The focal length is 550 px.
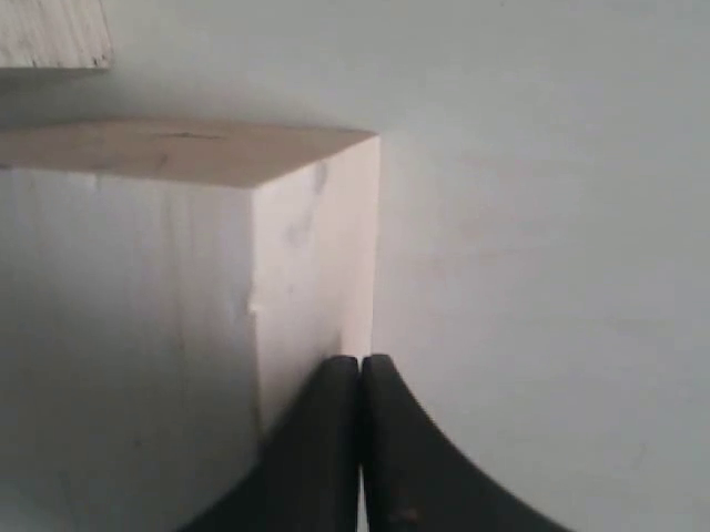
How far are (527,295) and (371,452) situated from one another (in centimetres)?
8.4

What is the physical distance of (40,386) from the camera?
0.11 m

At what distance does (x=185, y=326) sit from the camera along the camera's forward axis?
3.58 inches

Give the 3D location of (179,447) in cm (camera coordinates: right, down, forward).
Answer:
(-3.1, 3.7, 10.0)

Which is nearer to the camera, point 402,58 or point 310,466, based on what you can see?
point 310,466

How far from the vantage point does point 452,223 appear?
6.18 inches

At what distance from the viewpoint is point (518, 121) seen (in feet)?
0.47

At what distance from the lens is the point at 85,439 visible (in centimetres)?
10.7

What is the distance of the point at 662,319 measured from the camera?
14.8cm

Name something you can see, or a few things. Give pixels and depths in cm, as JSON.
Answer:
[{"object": "large bare-wood cube", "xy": [168, 300], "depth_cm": 9.0}]

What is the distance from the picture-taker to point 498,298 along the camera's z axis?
159 mm

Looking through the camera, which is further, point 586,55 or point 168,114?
point 168,114

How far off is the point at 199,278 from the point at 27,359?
4.4 cm

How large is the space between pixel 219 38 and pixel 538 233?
108mm

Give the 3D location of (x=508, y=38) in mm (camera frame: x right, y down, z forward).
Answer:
(39, -52, 140)

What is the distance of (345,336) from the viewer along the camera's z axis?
0.14m

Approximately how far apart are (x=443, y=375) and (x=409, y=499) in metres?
0.11

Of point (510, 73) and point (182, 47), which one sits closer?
point (510, 73)
